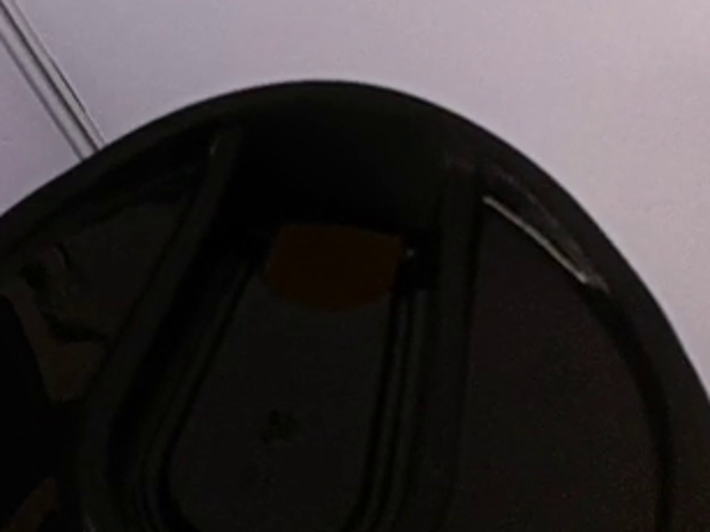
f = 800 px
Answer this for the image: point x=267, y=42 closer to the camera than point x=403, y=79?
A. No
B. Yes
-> A
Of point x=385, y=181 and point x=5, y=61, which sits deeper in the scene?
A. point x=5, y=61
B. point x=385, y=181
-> A
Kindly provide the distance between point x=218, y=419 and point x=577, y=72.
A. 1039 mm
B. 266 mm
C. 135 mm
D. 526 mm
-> B
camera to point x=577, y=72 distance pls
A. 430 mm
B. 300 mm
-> B
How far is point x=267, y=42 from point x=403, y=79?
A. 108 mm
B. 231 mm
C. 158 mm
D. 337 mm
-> A
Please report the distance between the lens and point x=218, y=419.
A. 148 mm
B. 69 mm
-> B
